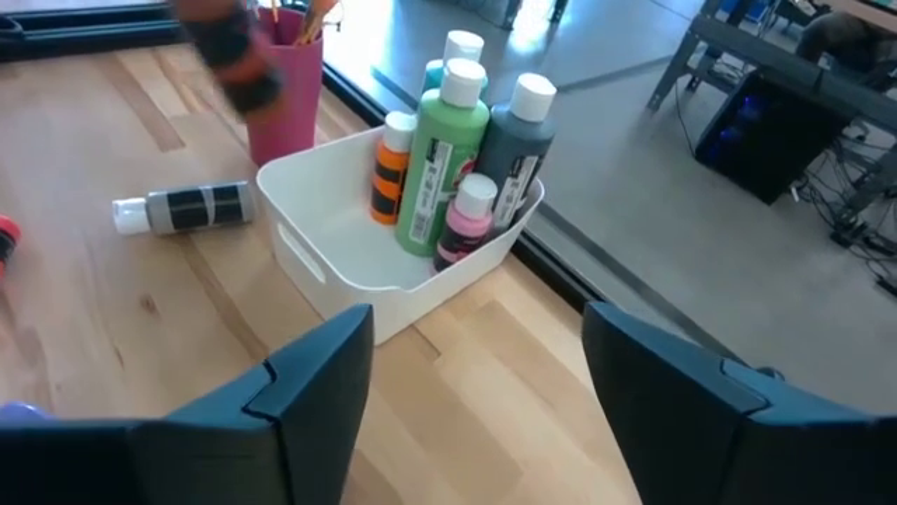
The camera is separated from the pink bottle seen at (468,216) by thirty-three centimetres.
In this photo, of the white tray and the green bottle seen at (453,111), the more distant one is the white tray.
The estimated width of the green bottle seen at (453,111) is five centimetres.
